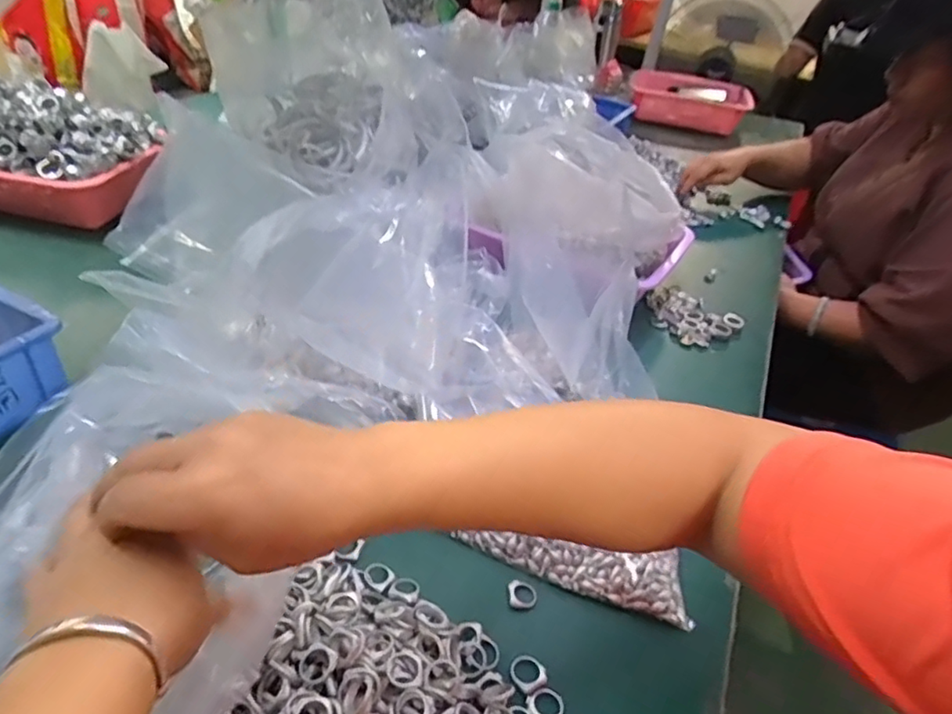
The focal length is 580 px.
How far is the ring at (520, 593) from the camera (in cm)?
44.2
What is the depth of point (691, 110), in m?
1.270
